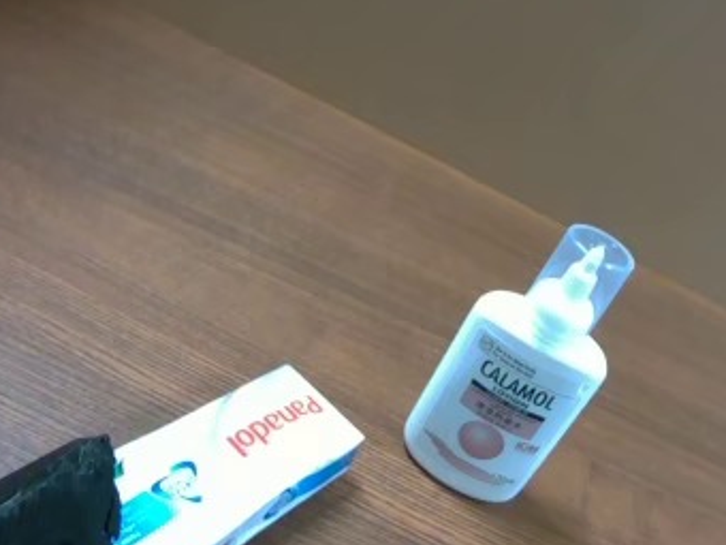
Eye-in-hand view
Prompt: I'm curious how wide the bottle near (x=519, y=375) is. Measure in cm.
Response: 6.1 centimetres.

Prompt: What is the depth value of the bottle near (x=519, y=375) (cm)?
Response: 28.5 centimetres.

